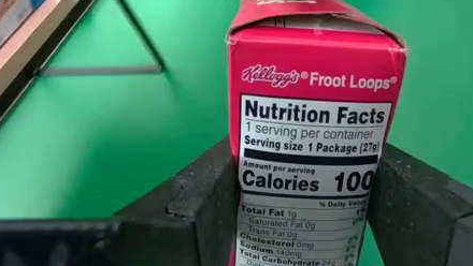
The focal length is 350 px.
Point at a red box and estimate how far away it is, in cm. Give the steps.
Pixel: (316, 60)
Endpoints: (230, 133), (386, 133)
Size in the image = 386 - 230 = 156 px
Real size ≈ 3.8 cm
Distance = focal length · real size / size in the image = 350 · 3.8 / 156 = 8.5 cm
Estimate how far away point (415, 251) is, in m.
0.07
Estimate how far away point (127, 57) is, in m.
0.45
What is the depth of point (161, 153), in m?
0.34
